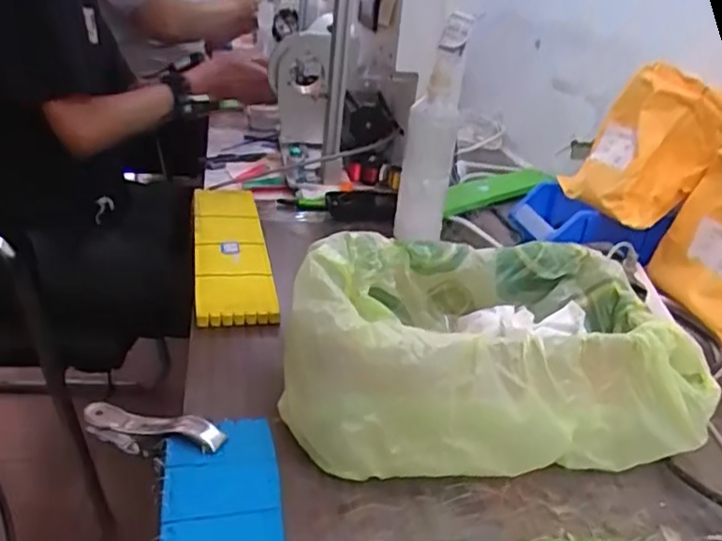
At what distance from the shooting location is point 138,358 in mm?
1014

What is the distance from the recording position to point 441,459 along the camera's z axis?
0.426 m

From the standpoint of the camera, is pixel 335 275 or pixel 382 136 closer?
pixel 335 275

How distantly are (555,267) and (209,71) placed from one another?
2.157ft

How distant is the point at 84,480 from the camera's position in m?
1.186

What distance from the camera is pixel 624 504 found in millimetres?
439

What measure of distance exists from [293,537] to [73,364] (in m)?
0.741

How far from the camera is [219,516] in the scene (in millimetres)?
369

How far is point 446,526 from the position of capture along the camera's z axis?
16.21 inches

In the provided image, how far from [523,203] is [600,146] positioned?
0.398 ft

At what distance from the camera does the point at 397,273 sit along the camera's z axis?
50.8cm

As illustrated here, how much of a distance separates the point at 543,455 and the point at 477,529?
0.220 feet

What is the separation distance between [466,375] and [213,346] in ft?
0.900

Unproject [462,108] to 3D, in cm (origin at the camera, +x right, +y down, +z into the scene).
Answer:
(18.6, -29.9, 116.4)

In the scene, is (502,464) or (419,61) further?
(419,61)

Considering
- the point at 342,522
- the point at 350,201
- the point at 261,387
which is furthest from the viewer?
the point at 350,201

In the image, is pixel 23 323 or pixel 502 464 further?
pixel 23 323

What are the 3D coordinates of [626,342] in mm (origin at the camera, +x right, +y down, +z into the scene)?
(186, 50, 442)

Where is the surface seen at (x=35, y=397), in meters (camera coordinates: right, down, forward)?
(-0.786, 0.306, 1.529)

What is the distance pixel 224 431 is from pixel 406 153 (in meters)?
0.418

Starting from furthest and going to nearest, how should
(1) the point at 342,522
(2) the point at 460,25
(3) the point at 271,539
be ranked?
(2) the point at 460,25 > (1) the point at 342,522 > (3) the point at 271,539

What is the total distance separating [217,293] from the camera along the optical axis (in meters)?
0.604

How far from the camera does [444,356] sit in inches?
16.26
